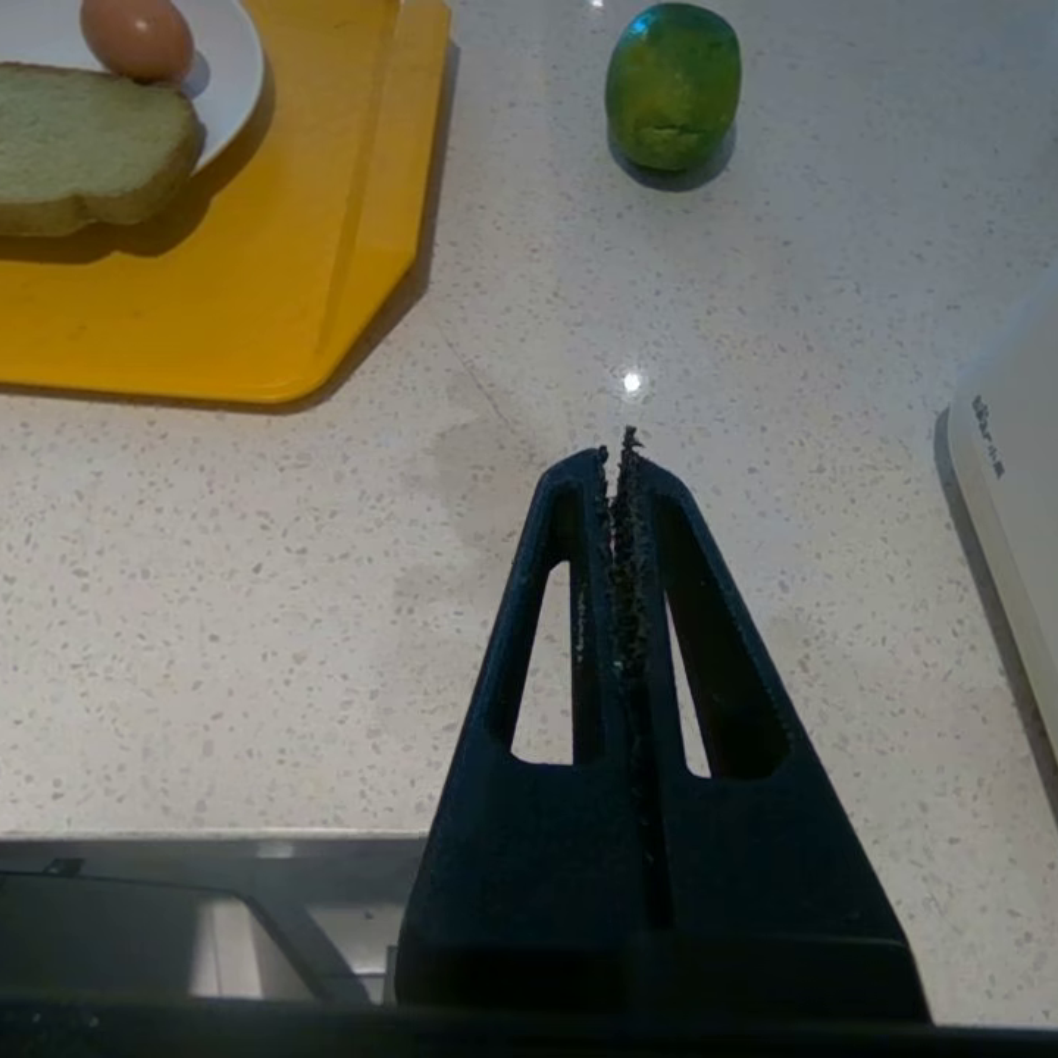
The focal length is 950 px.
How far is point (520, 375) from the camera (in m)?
0.398
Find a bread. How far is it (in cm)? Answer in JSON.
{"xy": [6, 149], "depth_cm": 39.1}
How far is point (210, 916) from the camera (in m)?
0.309
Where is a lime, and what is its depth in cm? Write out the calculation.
Position in the image: (672, 83)
Edges: (608, 79), (738, 94)
Size in the image = sqrt((738 - 608)^2 + (94 - 79)^2) = 131 px
True size: about 5.9 cm
Depth = focal length * true size / size in the image = 950 * 5.9 / 131 = 42.8 cm
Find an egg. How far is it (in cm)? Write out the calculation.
Position in the image: (143, 56)
Edges: (85, 41), (193, 41)
Size in the image = 193 - 85 = 108 px
True size: about 4.8 cm
Depth = focal length * true size / size in the image = 950 * 4.8 / 108 = 42.2 cm
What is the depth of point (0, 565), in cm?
34.1
